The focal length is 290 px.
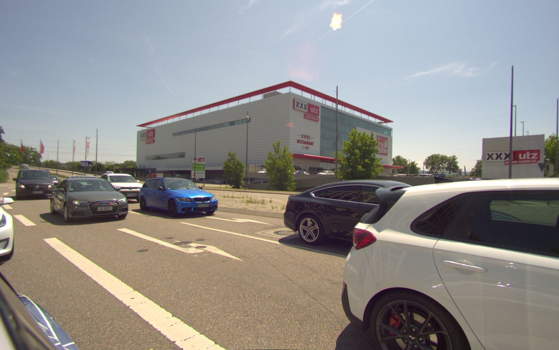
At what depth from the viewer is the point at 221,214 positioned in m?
11.6

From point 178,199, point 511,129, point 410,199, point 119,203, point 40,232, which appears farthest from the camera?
point 511,129

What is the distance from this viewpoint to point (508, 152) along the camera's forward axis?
29.6 metres

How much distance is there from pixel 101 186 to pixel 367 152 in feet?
95.6

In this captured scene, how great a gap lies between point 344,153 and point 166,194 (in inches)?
1132

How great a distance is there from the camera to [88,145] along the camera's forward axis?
248ft

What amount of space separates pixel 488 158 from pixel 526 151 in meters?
3.17

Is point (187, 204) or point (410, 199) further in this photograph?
point (187, 204)

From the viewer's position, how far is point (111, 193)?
10.1 m

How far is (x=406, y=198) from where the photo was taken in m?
2.36

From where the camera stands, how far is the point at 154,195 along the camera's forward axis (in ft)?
38.0

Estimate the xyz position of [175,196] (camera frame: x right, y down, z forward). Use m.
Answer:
(-3.68, 0.80, 10.67)

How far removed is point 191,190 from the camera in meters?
11.8

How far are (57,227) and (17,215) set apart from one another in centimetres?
459

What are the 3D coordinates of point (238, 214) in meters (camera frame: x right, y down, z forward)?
(-1.46, 1.57, 11.65)

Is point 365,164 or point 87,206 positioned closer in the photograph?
point 87,206

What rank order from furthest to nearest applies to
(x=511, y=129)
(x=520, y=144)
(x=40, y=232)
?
(x=520, y=144) → (x=511, y=129) → (x=40, y=232)

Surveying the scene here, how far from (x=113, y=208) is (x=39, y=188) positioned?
12.5 m

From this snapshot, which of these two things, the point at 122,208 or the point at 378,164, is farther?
the point at 378,164

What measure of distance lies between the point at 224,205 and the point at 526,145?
102 feet

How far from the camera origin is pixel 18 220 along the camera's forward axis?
9.70 metres

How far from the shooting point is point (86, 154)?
75.3m

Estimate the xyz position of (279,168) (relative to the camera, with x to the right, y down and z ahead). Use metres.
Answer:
(0.56, -0.87, 43.22)
